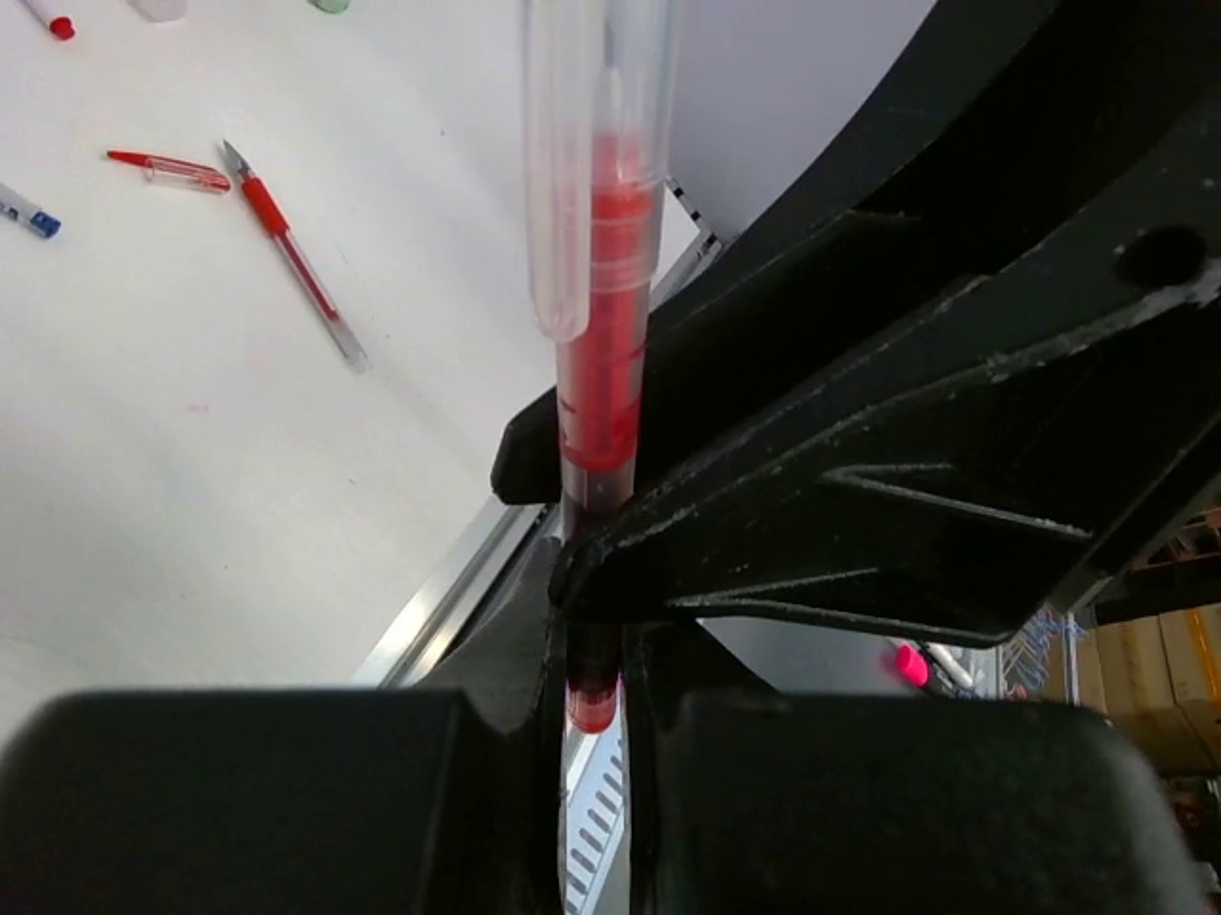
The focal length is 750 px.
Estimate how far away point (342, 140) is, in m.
0.44
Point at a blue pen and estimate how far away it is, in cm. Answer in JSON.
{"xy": [14, 204], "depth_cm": 29.6}
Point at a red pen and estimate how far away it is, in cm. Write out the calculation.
Position in the image: (260, 201)
Edge pixels: (224, 142), (365, 368)
Span in pixels = sqrt((365 - 224)^2 + (368 - 142)^2) = 266 px
Physical span: about 13.5 cm
Depth = focal length * physical span / span in pixels = 750 * 13.5 / 266 = 38.1 cm
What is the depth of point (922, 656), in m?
0.72
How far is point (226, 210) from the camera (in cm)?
36.8
